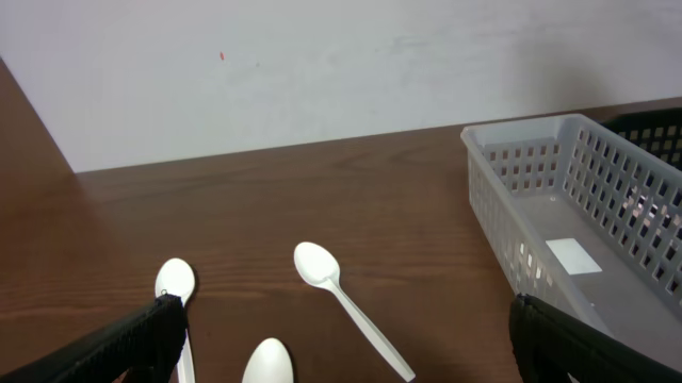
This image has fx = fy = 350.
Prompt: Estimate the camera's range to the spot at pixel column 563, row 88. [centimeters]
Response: 54.7 cm

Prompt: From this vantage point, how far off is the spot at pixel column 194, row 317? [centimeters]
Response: 31.1 cm

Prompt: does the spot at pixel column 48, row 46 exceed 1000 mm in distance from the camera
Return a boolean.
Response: false

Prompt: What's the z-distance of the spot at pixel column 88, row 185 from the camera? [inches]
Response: 23.0 in

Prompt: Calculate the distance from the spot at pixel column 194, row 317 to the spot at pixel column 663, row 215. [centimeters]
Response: 38.9 cm

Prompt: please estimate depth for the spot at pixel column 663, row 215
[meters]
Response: 0.255 m

